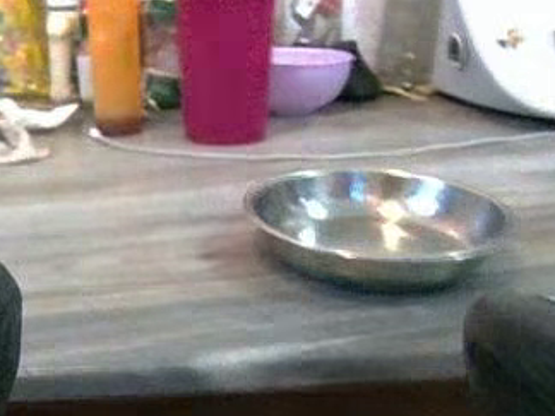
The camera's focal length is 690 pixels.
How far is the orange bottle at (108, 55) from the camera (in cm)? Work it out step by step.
True size ~ 5.4 cm
Edges: (87, 56), (142, 55)
Apparent size = sqrt((142 - 87)**2 + (56 - 55)**2) = 55 px
Distance = focal length * true size / apparent size = 690 * 5.4 / 55 = 67.7 cm
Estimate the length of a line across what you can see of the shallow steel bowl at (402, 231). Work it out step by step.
True size ~ 14.0 cm
Edges: (256, 231), (506, 231)
Apparent size = 506 - 256 = 250 px
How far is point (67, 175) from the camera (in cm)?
58.3
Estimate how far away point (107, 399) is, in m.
0.316
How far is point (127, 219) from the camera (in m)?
0.477
